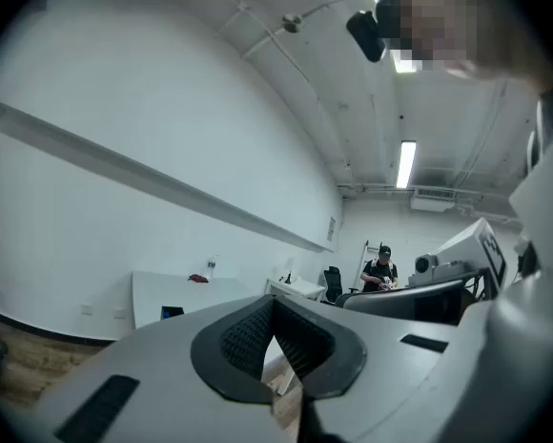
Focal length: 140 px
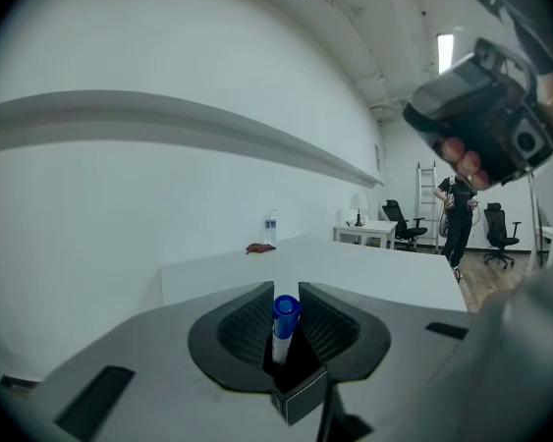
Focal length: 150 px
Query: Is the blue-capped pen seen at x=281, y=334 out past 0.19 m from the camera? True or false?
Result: False
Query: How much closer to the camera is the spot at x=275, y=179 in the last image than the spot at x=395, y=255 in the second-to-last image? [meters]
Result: 1.97
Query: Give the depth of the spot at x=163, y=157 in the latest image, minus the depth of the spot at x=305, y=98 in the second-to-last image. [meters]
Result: -0.91
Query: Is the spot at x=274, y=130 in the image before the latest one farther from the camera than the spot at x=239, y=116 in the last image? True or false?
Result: True
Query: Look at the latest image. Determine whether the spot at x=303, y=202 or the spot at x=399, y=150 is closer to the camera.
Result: spot at x=303, y=202
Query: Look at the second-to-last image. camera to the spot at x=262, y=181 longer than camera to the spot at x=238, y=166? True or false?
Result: True
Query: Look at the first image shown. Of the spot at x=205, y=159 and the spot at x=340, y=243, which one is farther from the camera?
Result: spot at x=340, y=243
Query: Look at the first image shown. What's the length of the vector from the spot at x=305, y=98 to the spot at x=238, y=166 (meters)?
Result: 1.23
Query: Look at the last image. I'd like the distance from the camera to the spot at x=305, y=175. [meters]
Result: 1.08
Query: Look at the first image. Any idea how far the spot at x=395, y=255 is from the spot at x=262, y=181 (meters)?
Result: 3.53
